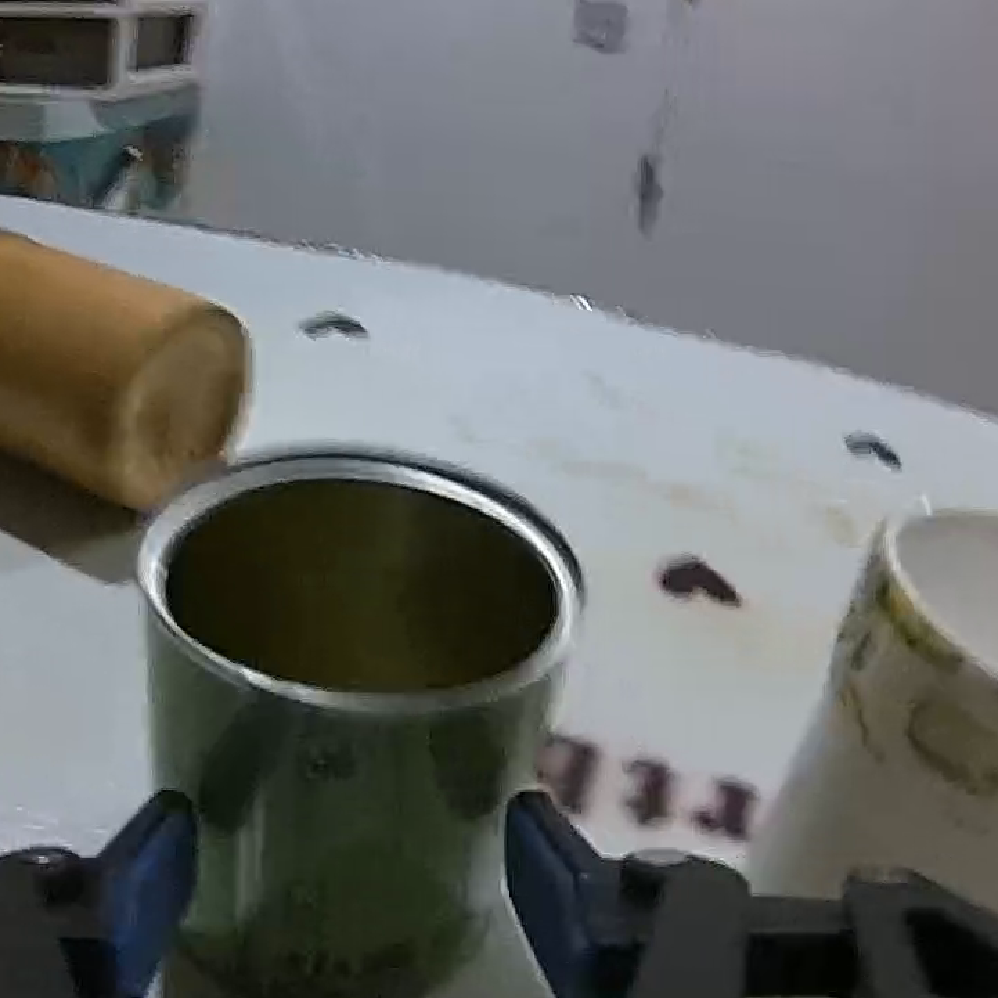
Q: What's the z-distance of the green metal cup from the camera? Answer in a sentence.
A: It's 179 mm away.
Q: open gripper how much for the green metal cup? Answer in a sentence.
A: I'd put it at 54 mm.
